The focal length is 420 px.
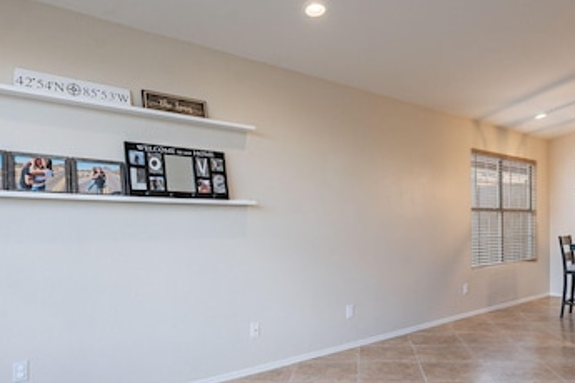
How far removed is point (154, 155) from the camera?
10.0ft

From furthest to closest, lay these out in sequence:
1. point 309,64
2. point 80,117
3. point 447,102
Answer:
point 447,102, point 309,64, point 80,117

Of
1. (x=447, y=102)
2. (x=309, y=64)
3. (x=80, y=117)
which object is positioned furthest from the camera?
(x=447, y=102)

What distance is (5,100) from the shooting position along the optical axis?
107 inches

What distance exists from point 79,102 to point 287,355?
242cm

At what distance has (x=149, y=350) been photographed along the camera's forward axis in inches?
118

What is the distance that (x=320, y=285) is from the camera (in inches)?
148

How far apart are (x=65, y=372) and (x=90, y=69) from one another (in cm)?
190

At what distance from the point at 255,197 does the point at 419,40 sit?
5.90 feet

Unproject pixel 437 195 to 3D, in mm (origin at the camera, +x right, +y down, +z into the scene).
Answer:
(1822, 56, 4719)

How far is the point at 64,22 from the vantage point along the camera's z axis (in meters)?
2.91

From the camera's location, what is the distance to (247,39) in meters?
3.23

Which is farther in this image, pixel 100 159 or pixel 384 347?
pixel 384 347

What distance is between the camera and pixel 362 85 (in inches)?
160

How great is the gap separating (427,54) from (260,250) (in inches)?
84.5

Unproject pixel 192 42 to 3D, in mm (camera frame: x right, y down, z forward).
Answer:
(-638, -1071, 3292)

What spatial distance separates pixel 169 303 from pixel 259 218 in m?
0.92

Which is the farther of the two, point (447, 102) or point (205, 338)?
point (447, 102)

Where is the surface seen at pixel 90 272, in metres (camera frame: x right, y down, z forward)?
(-1.20, 0.53, 2.86)

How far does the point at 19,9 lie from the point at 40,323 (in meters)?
1.84

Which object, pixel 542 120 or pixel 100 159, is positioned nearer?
pixel 100 159

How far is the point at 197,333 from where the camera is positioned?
317cm

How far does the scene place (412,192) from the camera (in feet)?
14.7
